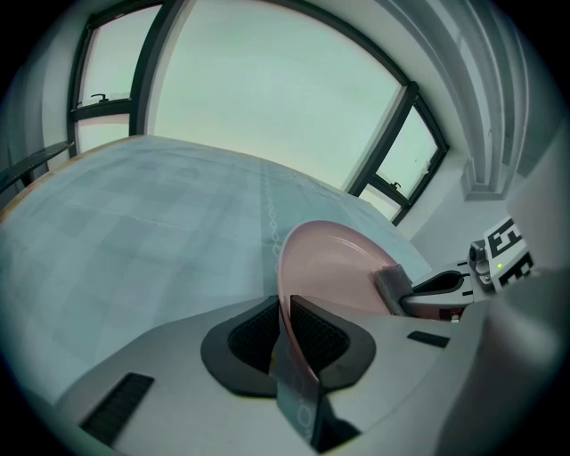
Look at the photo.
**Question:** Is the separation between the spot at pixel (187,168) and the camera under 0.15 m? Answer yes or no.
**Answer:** No

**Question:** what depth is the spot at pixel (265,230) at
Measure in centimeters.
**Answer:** 19.3 cm

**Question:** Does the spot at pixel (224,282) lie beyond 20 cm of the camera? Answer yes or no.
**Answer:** No

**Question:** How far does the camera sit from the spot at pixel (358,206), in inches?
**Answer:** 22.1 in

